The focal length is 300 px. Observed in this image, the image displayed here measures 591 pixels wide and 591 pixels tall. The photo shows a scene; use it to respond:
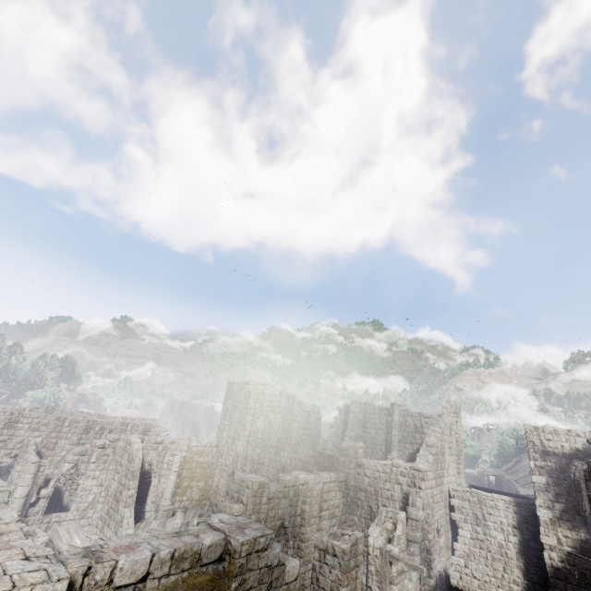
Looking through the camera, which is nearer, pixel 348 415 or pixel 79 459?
pixel 79 459

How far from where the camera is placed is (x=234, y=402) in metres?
31.0

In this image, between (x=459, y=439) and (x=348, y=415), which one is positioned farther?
(x=348, y=415)

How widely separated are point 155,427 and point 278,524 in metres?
18.7

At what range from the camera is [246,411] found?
29391 millimetres

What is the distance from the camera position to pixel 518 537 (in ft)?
61.3

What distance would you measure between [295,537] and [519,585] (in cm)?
1445

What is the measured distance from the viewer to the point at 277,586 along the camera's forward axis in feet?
26.2

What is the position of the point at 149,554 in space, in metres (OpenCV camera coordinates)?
(-2.80, 4.95, 5.65)

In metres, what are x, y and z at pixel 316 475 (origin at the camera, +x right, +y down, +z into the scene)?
(1.26, 10.88, 17.91)

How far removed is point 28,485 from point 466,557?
28.3 metres

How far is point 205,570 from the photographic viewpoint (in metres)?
6.48

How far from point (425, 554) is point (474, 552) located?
20.0 ft

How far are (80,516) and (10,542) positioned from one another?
2049 centimetres

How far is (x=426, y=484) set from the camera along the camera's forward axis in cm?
1828

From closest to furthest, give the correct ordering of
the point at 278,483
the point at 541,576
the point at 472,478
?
the point at 278,483, the point at 541,576, the point at 472,478

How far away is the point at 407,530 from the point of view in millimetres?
16500

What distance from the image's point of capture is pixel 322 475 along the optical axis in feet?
60.0

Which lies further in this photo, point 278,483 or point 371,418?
point 371,418

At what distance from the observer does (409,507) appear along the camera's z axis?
1750cm

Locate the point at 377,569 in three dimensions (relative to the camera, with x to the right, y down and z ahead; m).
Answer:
(3.66, 12.27, 13.24)

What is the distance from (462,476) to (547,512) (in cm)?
753

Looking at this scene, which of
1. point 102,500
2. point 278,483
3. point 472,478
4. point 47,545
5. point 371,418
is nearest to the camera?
point 47,545
